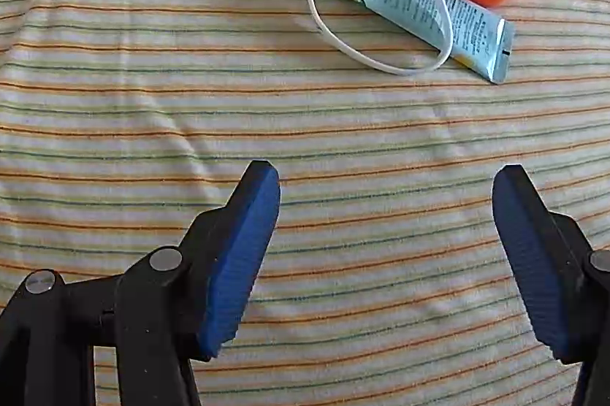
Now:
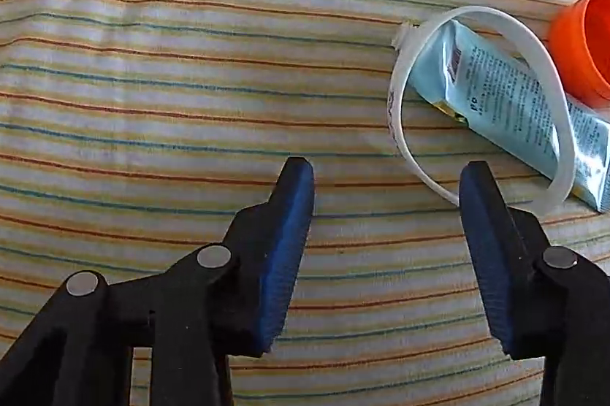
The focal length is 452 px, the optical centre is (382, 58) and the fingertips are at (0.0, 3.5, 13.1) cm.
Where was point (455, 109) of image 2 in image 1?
out of view
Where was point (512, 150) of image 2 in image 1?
[404, 25]
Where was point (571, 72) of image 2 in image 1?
out of view
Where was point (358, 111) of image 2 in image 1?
[291, 3]
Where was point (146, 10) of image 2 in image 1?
out of view
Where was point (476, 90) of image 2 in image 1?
out of view
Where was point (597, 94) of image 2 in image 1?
out of view
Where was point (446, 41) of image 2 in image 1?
out of view
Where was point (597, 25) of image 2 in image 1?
out of view
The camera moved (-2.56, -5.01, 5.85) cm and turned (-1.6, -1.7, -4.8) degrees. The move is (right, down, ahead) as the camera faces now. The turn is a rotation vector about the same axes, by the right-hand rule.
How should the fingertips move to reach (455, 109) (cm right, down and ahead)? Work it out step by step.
Match in image 1: out of view, so can't triangulate
Depth ≈ 13.4 cm
Right of the camera = (x − centre x) × depth / focal length = (455 − 382) × 13.4 / 452 = 2.2 cm
Down from the camera = (y − centre y) × depth / focal length = (109 − 58) × 13.4 / 452 = 1.5 cm
Offset = (right, down, depth) − fingertips = (2.2, 1.5, 13.4) − (0.0, 3.5, 13.1) = (2.2, -2.0, 0.3) cm
Is that point where the fingertips would close? maybe
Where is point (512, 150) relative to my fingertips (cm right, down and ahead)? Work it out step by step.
Match in image 1: (404, 25)
Lens distortion: small
Corrected for the turn = (404, 25) rotated by (1.6, 1.7, 4.8) degrees = (421, 15)
Parallax in y = 15 − 150 = -135 px
Pixels from centre = 15 − 58 = -43 px
Depth = (focal length × move down − pixels from centre × move ahead) / parallax = (452 × (-5.01) − (-43) × 5.85) / (-135) = (-2264.52 − (-251.55)) / (-135) = -2012.97 / (-135) = 14.9 cm
Right of the camera ≈ 4.5 cm
Down from the camera ≈ 3.2 cm
Offset = (right, down, depth) − fingertips = (4.5, 3.2, 14.9) − (0.0, 3.5, 13.1) = (4.5, -0.3, 1.8) cm
Is that point where the fingertips would close? no
